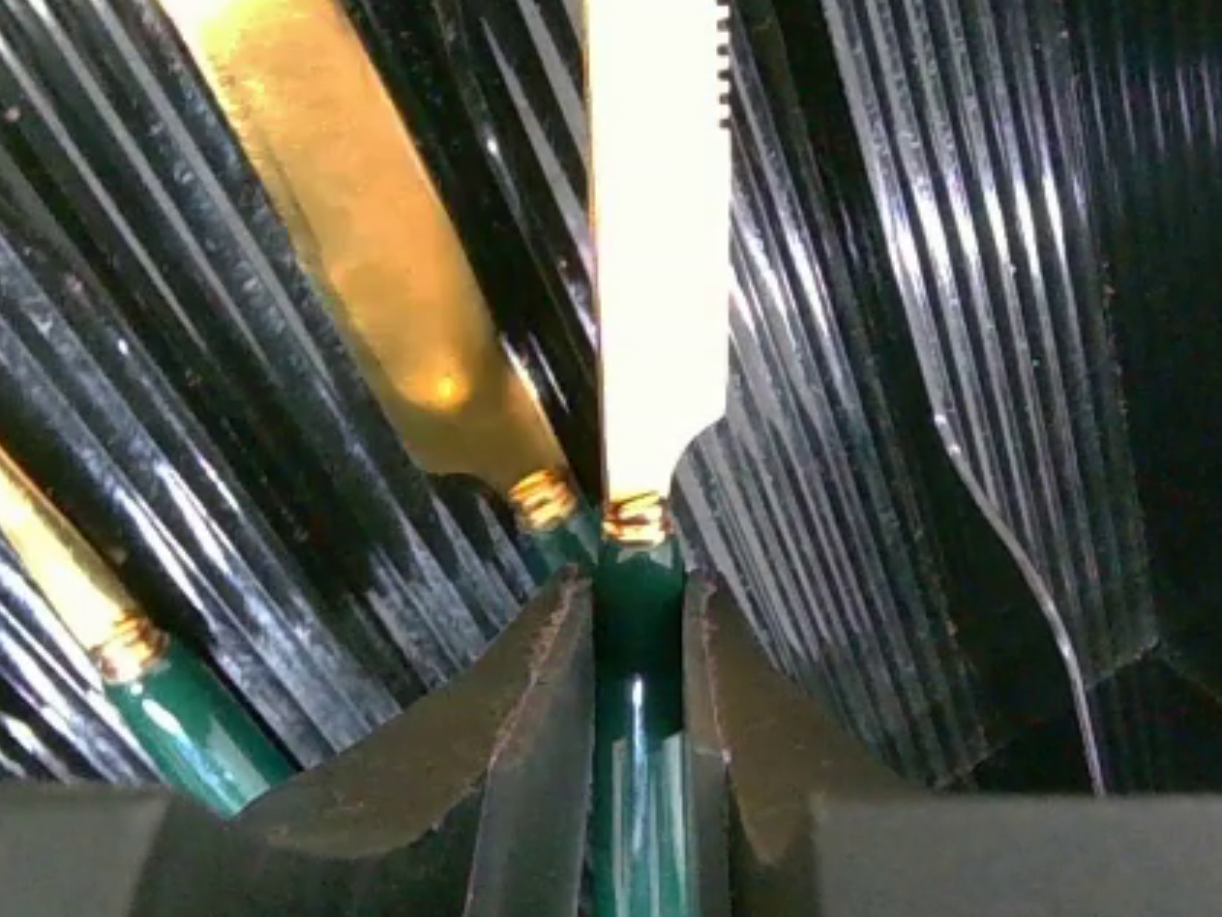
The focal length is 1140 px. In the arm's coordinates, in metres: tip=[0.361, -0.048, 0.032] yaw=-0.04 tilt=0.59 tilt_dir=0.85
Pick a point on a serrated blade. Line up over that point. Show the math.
Serrated blade: pixel (657, 111)
Going straight down, the gripper lands at: (639, 596)
Gap right in the picture ~ 0.000 m
Gap up in the picture ~ 0.062 m
Picture right, in the arm's axes = (cos(yaw), sin(yaw)) = (cos(-0.04), sin(-0.04)) = (0.999, -0.040)
Picture up, in the arm's axes = (-sin(yaw), cos(yaw)) = (0.040, 0.999)
Move = gap right * picture right + gap up * picture up = 0.000 * (0.999, -0.040) + 0.062 * (0.040, 0.999) = (0.002, 0.062) m
Goal = tip + move = (0.361, -0.048) + (0.002, 0.062) = (0.363, 0.014) m
Distance to move = sqrt(0.002**2 + 0.062**2) = 0.062 m
Lined up already (within 0.02 m)? 0.062 >= 0.02, so no
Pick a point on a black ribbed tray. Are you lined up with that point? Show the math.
Black ribbed tray: pixel (1034, 201)
Going straight down, the gripper lands at: (639, 596)
Gap right in the picture ~ 0.068 m
Gap up in the picture ~ 0.044 m
Picture right, in the arm's axes = (cos(yaw), sin(yaw)) = (cos(-0.04), sin(-0.04)) = (0.999, -0.040)
Picture up, in the arm's axes = (-sin(yaw), cos(yaw)) = (0.040, 0.999)
Move = gap right * picture right + gap up * picture up = 0.068 * (0.999, -0.040) + 0.044 * (0.040, 0.999) = (0.070, 0.041) m
Goal = tip + move = (0.361, -0.048) + (0.070, 0.041) = (0.431, -0.007) m
Distance to move = sqrt(0.070**2 + 0.041**2) = 0.081 m
Lined up (within 0.02 m)? 0.081 >= 0.02, so no
